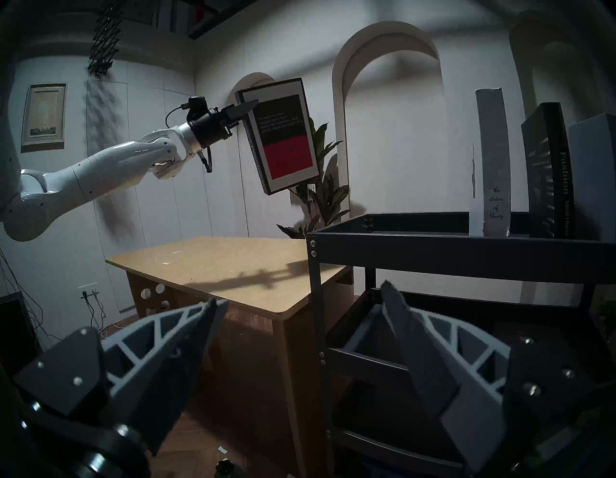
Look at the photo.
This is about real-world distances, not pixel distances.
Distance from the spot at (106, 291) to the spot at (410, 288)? 265.2 cm
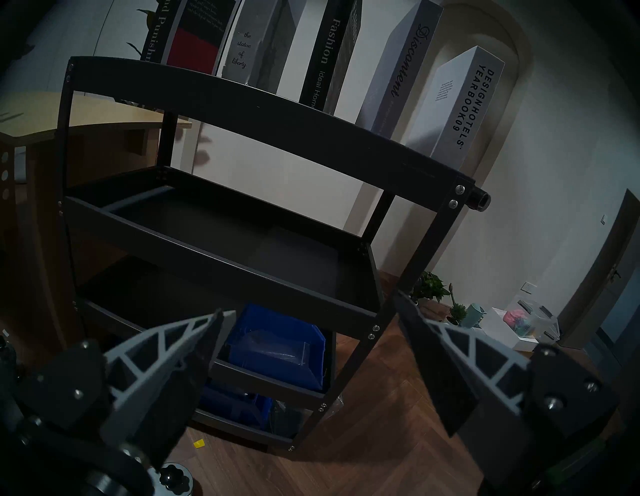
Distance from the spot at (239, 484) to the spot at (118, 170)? 92.4 cm
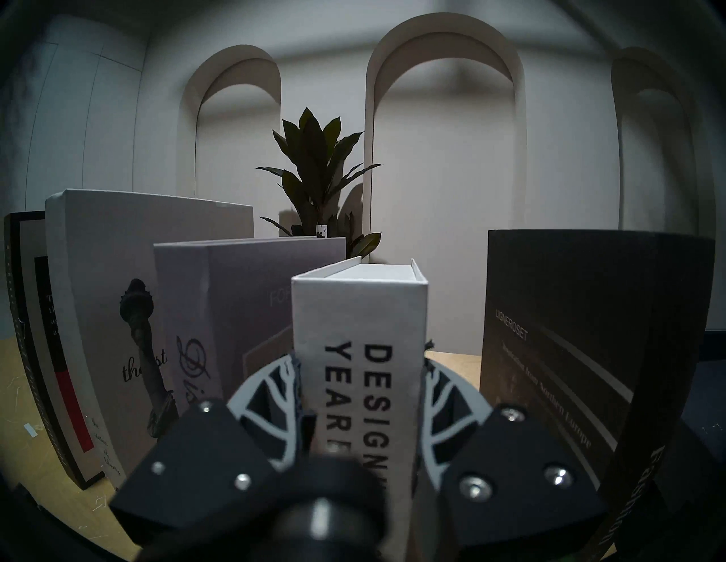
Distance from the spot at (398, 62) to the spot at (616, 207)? 140.6 cm
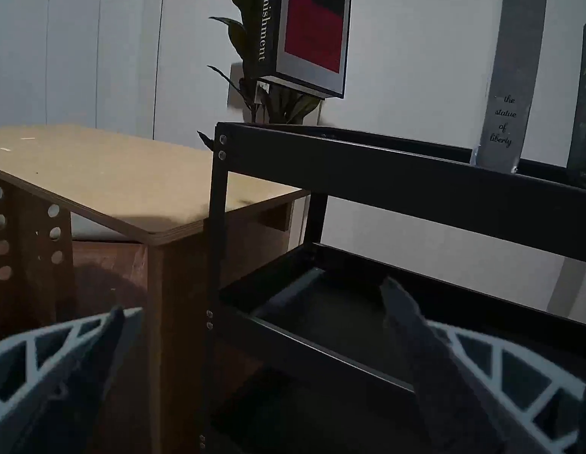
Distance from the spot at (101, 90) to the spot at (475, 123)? 244.8 cm
